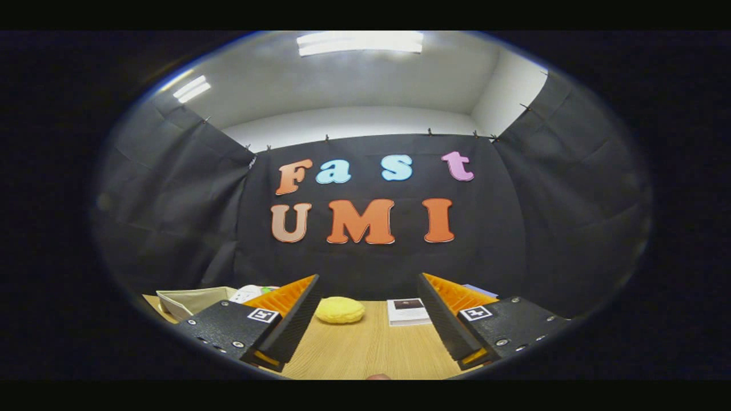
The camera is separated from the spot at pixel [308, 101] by 49.2 inches.
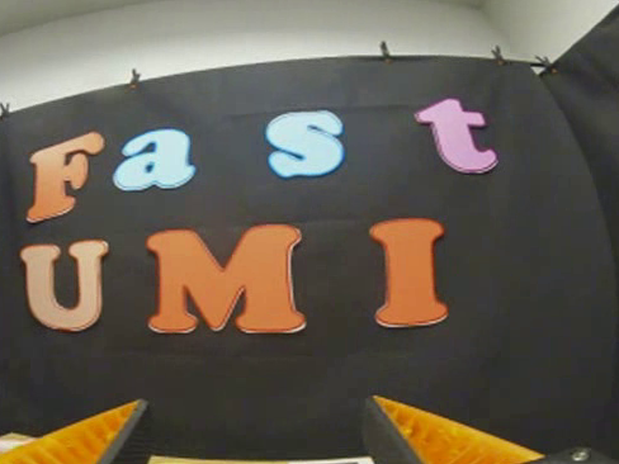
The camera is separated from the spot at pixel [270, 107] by 35.7 inches.
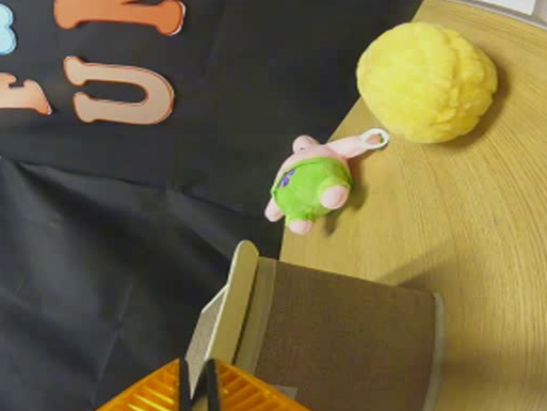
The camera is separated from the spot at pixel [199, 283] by 41.6 inches.
